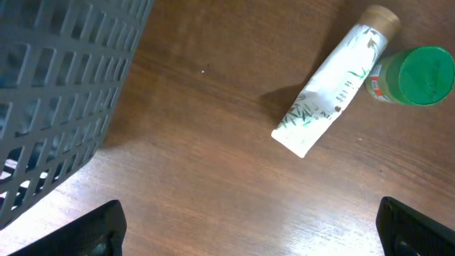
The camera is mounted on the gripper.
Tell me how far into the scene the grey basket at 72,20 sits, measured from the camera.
About 17.7 cm.
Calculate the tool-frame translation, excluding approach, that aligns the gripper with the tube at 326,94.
It's 9.7 cm right and 4.3 cm down in the gripper's frame.
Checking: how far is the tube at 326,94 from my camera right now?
It's 33.6 cm away.
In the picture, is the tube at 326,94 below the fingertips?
No.
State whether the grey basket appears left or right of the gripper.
Left.
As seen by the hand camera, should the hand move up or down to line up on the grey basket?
Shift up, then it points at the grey basket.
